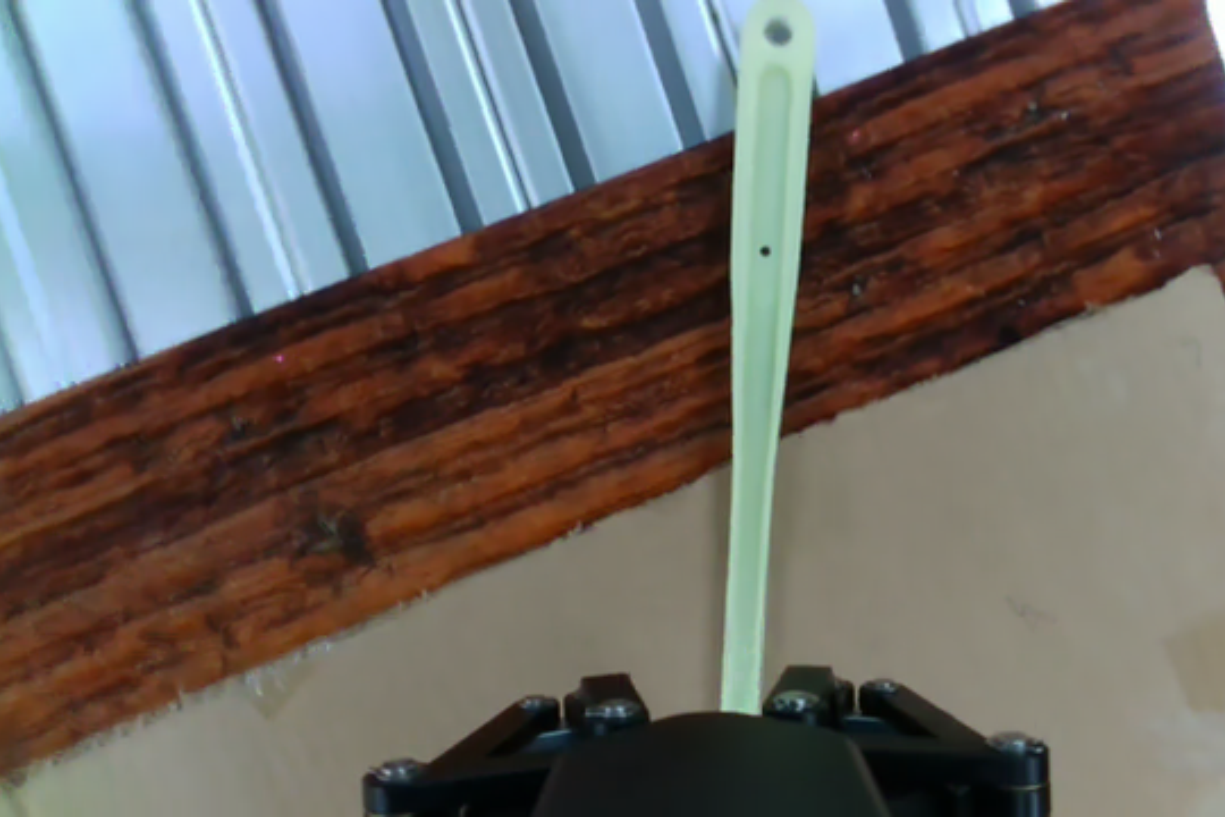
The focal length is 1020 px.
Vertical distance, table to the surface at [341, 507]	0.0 cm
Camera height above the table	32.4 cm
